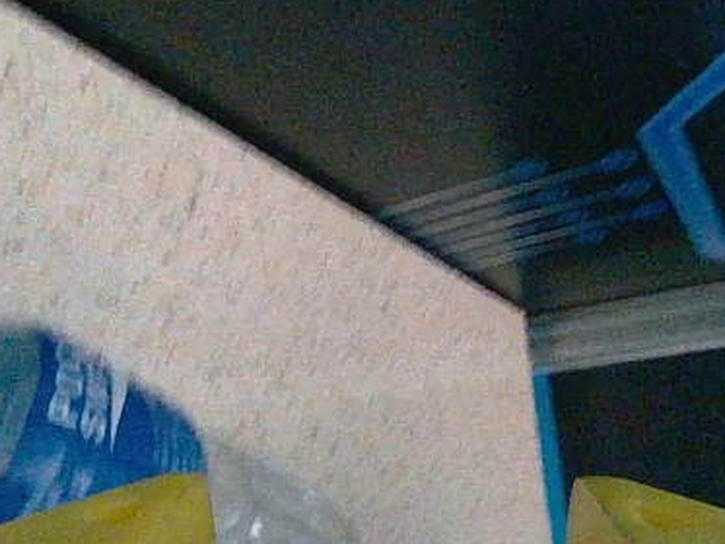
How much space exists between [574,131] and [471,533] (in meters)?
0.23

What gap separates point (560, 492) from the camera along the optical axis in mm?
604

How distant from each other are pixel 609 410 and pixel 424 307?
25.4 cm

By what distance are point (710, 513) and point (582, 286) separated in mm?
486

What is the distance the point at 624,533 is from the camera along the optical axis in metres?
0.07

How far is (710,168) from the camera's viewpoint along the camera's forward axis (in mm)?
373

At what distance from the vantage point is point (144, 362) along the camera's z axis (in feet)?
0.79

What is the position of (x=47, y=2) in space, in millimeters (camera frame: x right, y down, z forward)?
(-97, -83, 231)

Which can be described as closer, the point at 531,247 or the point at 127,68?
the point at 127,68

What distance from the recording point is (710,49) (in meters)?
0.28

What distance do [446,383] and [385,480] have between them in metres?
0.09

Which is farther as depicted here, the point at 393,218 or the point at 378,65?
the point at 393,218

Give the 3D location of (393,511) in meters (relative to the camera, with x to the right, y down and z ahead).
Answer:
(0.015, 0.111, 0.355)

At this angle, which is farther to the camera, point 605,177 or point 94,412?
point 605,177

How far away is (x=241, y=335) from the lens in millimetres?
287

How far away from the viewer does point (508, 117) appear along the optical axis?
316 millimetres

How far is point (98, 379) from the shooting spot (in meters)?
0.15

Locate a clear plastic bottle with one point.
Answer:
(51,434)
